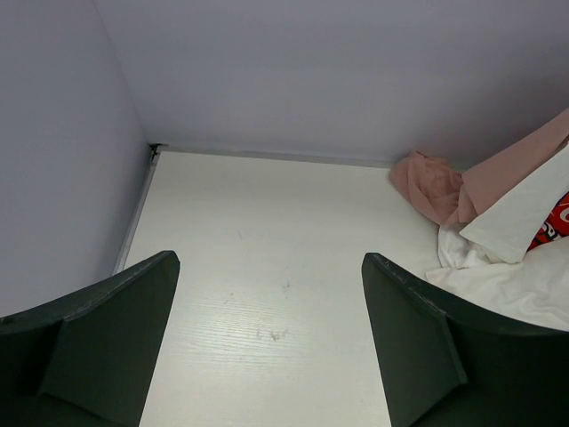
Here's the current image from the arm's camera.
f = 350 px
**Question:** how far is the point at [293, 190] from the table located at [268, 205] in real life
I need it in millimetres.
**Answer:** Roughly 63 mm

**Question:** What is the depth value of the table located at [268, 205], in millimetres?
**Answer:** Roughly 688 mm

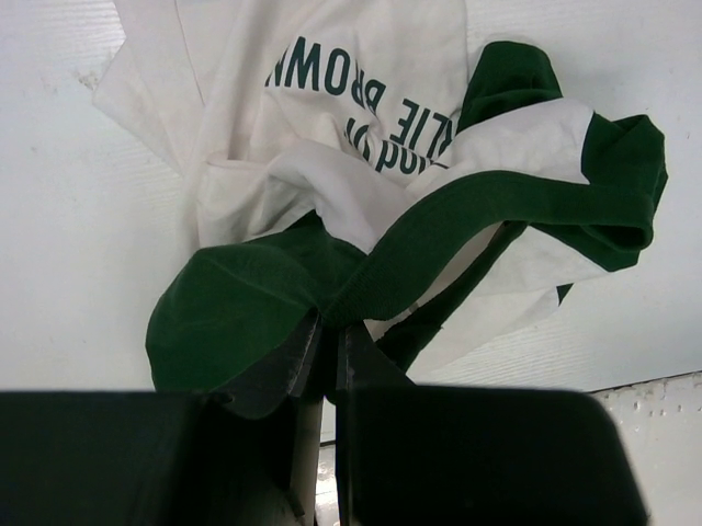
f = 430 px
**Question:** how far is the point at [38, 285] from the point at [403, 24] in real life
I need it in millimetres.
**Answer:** Roughly 324 mm

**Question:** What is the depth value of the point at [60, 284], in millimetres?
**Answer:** Roughly 324 mm

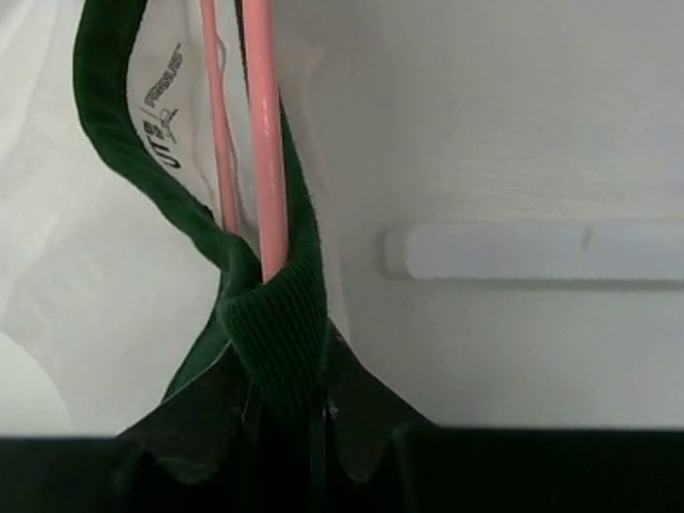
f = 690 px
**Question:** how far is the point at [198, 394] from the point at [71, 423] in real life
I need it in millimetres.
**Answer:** Roughly 335 mm

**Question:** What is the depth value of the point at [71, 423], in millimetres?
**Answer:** Roughly 390 mm

